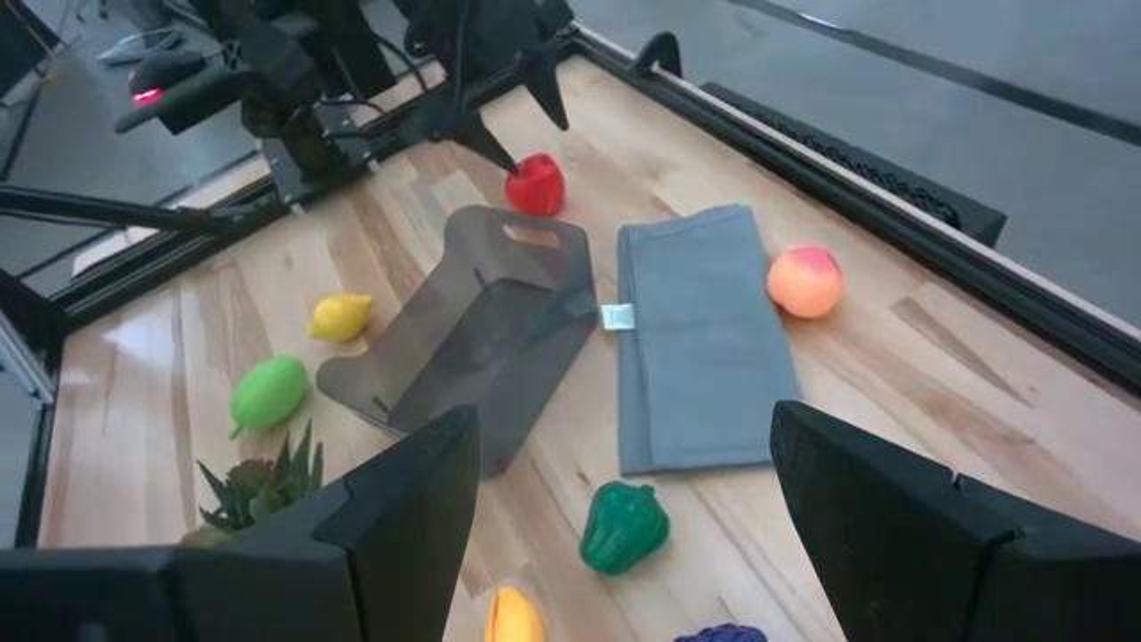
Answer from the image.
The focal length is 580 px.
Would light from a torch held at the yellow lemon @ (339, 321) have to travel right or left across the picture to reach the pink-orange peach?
Right
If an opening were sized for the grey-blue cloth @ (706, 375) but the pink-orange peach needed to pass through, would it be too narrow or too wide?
Too wide
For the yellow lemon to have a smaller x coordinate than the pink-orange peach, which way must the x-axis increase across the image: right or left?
Right
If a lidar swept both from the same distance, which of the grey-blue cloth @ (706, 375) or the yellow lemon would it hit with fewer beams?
The yellow lemon
